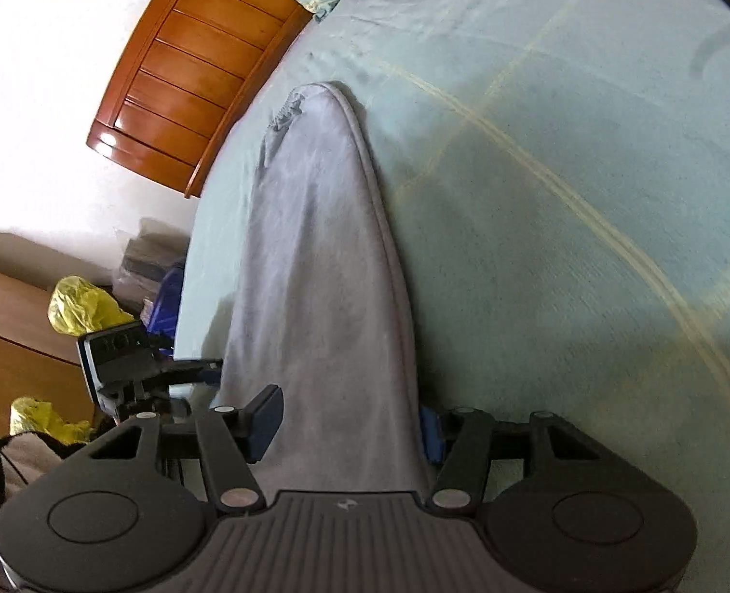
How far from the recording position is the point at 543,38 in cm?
14.4

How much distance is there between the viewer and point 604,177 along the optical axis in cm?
10.6

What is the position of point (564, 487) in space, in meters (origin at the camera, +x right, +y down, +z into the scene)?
(0.040, 0.037, 0.055)

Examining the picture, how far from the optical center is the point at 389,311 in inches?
6.73

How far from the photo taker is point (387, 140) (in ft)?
0.751

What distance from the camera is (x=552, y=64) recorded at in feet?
0.445

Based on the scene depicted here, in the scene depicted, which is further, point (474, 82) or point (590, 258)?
point (474, 82)

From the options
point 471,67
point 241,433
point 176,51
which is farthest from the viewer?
point 176,51

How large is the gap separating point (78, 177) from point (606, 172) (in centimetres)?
190.0

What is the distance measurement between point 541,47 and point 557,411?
0.600 ft

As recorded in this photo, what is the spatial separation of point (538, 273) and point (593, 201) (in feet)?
0.116

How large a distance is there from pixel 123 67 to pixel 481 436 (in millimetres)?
1568

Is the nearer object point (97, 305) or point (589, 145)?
point (589, 145)

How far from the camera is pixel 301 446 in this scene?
188 mm

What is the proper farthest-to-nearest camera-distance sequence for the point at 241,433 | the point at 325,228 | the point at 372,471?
the point at 325,228
the point at 372,471
the point at 241,433

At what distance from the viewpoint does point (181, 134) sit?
1.159 meters

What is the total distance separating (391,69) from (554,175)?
21.6cm

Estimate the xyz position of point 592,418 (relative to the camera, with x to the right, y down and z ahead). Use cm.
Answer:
(7.1, 3.7, 8.9)

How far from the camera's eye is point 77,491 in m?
0.045

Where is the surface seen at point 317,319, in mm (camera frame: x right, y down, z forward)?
(-30, 14, 222)

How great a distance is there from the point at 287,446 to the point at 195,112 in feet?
4.438

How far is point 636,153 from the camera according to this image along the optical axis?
0.096 metres

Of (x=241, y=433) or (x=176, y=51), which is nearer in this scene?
(x=241, y=433)
